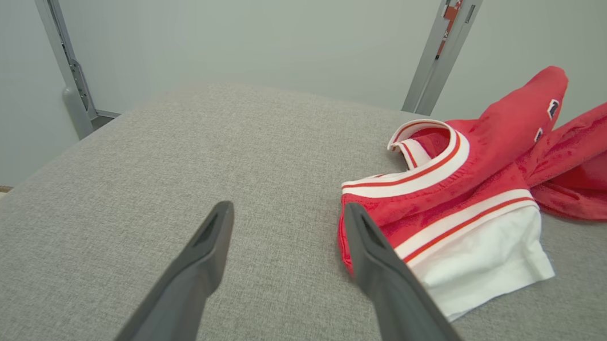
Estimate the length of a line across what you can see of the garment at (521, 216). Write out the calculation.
True span ≈ 13.9 cm
Edge pixels: (479, 118), (548, 278)
Apparent span = √((548 − 479)² + (278 − 118)²) = 174 px
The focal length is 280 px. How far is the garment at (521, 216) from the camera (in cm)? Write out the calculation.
Depth = focal length × true span / apparent span = 280 × 13.9 / 174 = 22.4 cm
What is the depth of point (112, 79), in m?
0.87
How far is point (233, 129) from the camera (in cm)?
32.4
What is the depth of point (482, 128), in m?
0.24
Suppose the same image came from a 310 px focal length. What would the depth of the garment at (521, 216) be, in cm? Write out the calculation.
Depth = focal length × true span / apparent span = 310 × 13.9 / 174 = 24.8 cm
